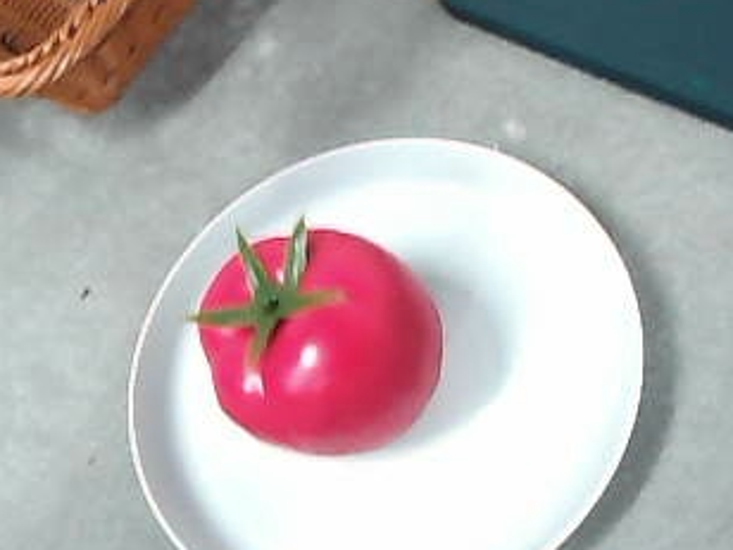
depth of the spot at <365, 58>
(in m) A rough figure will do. 0.47 metres
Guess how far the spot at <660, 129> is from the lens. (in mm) 413 millimetres
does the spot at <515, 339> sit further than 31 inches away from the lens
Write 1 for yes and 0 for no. 0
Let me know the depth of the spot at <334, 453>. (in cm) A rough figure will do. 36 centimetres
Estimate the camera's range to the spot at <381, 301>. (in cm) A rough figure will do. 34 centimetres
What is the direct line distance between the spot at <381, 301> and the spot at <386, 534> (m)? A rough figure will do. 0.08 metres
